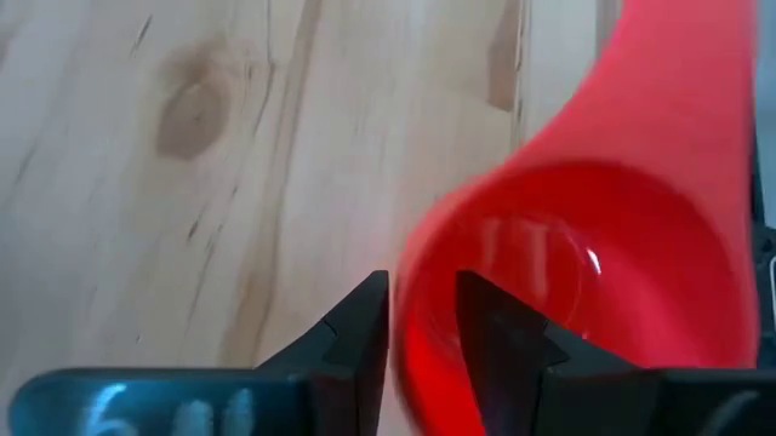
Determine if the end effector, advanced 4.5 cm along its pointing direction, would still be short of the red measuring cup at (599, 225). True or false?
False.
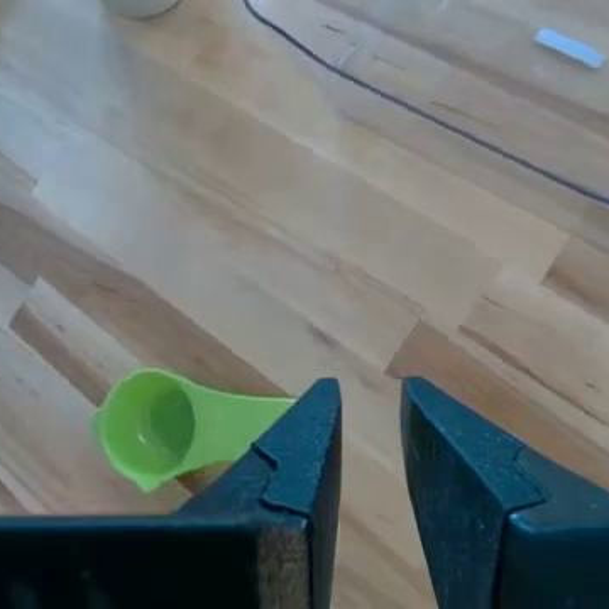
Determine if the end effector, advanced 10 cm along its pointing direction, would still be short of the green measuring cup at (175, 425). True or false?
True.
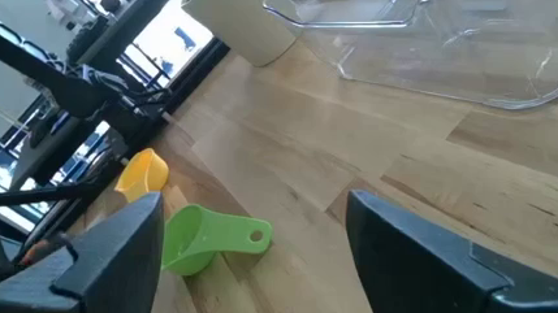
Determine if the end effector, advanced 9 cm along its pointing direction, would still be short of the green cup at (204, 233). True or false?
True.
